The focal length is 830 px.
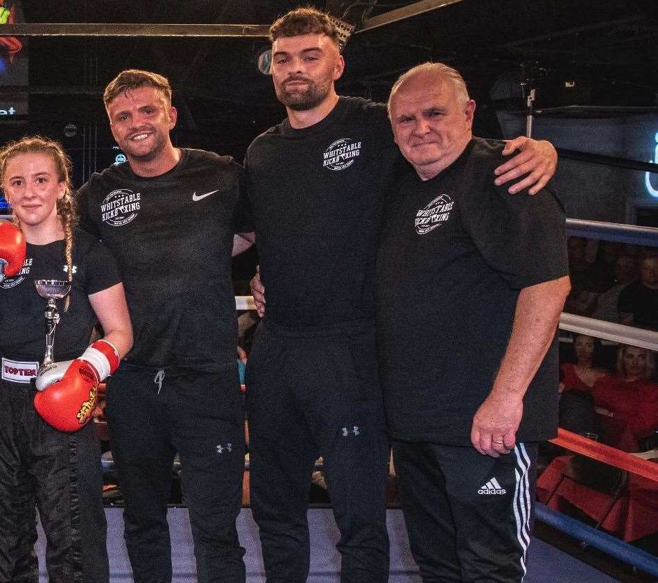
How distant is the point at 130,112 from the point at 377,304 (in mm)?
829

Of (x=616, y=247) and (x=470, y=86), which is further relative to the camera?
(x=470, y=86)

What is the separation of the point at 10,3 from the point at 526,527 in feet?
18.8

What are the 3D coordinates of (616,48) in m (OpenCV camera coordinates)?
(2.21, -1.87, 6.35)

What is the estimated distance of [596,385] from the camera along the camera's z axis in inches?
141

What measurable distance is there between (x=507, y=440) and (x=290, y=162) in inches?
33.4

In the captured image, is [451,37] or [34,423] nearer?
[34,423]

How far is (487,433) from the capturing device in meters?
1.61

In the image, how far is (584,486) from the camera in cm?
314

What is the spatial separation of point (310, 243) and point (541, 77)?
9.22 feet

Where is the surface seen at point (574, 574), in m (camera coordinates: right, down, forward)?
(0.70, 0.81, 2.36)

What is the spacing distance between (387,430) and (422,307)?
369 mm

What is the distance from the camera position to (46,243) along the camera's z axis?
194 cm

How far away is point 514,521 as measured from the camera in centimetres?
164

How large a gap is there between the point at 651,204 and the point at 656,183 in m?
0.21

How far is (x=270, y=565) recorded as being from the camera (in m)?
2.06

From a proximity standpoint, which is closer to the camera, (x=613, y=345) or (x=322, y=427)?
(x=322, y=427)

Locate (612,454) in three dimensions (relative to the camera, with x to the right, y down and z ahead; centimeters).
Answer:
(79, 45, 229)

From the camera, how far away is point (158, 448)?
81.7 inches

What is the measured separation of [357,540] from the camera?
197 centimetres

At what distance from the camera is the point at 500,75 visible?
770 cm

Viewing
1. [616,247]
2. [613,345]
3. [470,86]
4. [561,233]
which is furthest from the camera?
[470,86]

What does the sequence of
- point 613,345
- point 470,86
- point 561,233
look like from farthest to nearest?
1. point 470,86
2. point 613,345
3. point 561,233
